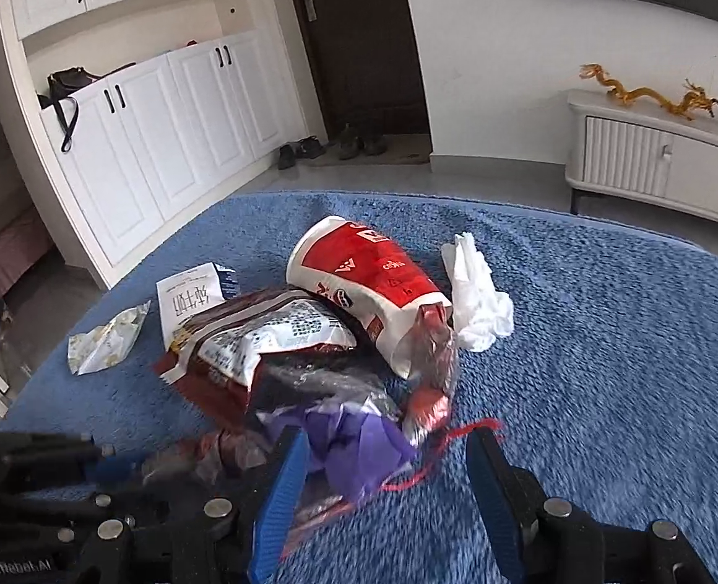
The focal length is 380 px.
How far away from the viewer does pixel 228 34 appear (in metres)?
1.99

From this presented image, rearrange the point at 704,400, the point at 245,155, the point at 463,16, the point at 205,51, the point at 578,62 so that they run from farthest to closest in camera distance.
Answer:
the point at 245,155
the point at 205,51
the point at 463,16
the point at 578,62
the point at 704,400

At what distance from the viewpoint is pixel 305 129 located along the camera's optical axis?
2.31m

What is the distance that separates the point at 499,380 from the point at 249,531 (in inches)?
6.09

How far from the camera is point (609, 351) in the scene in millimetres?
180

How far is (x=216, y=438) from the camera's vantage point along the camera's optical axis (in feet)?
0.51

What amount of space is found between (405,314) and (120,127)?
1.83m

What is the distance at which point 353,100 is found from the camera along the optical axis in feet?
7.30

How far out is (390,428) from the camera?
142 millimetres

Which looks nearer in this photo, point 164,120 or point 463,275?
point 463,275

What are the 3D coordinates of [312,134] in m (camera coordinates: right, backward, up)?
(-0.319, -2.369, 1.047)

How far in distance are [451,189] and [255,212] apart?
1.19 metres

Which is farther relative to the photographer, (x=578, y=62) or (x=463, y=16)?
(x=463, y=16)

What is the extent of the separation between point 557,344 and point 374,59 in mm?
2268

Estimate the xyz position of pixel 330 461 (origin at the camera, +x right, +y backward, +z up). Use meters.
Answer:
(-0.012, -0.139, -0.066)

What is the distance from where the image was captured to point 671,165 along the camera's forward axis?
833 millimetres

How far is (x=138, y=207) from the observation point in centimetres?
158.0

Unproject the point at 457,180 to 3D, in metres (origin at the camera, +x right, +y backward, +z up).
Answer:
(0.401, -1.514, 0.474)

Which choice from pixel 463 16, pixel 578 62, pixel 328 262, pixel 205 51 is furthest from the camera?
pixel 205 51

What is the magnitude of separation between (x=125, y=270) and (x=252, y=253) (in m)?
1.60

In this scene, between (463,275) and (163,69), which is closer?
(463,275)

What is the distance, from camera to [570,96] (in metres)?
0.99

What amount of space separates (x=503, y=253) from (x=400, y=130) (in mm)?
2151
